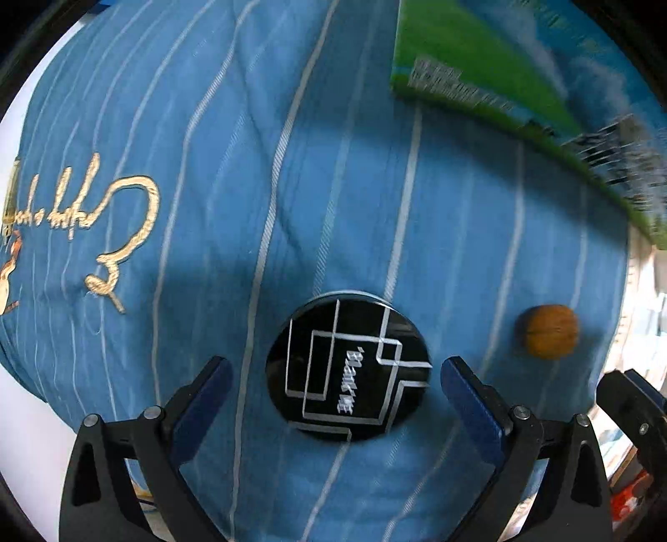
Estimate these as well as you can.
camera-to-round black tin at (x=349, y=367) distance:
11.8 centimetres
sensor-to-brown walnut at (x=549, y=332) distance:
9.8 centimetres
estimated 3D distance, the spot at (x=242, y=316) to the round black tin at (x=349, y=367):
6.3 centimetres
measured depth of the blue striped cloth at (x=250, y=167):
12.4 centimetres
